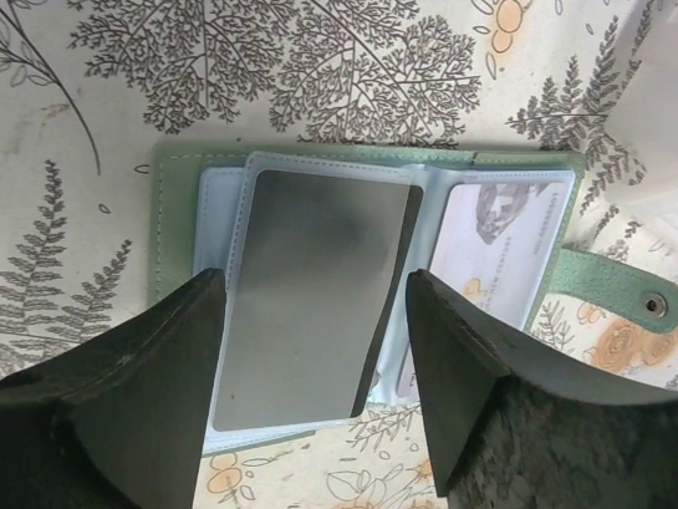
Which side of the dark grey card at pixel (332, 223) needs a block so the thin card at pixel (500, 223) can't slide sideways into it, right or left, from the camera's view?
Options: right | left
right

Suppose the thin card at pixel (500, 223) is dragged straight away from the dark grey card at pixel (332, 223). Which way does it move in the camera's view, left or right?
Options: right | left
right

